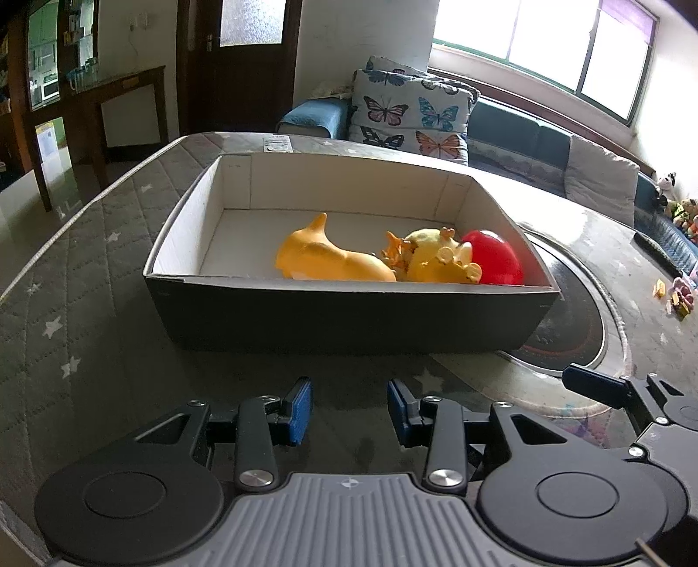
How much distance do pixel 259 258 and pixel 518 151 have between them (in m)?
1.883

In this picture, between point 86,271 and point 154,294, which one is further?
point 86,271

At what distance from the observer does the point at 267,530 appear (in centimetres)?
4.6

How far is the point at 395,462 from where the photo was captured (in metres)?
0.176

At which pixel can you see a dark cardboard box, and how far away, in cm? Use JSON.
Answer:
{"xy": [349, 314], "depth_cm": 18.6}

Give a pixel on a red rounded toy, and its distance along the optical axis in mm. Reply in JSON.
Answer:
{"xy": [495, 262], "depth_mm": 210}

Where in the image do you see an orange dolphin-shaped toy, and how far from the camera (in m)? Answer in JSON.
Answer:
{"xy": [327, 260], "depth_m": 0.215}

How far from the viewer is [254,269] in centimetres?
26.7

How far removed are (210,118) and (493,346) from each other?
7.997 ft

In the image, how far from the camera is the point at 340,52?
1441mm

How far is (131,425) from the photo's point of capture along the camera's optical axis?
6.41 inches

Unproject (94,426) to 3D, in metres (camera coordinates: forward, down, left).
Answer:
(0.154, 0.080, 0.171)

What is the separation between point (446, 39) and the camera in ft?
5.785

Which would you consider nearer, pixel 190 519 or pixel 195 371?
pixel 190 519

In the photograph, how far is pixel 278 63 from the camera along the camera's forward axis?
1.606 metres

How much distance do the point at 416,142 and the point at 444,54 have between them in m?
1.179

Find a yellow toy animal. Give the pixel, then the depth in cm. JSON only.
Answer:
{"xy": [441, 262], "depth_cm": 19.9}

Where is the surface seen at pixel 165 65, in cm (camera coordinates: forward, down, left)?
(145.5, -162.8, 125.2)

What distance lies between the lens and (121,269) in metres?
0.255

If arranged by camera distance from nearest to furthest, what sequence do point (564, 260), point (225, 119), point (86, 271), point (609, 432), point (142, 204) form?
point (609, 432), point (86, 271), point (142, 204), point (564, 260), point (225, 119)

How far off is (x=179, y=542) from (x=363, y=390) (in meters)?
0.175
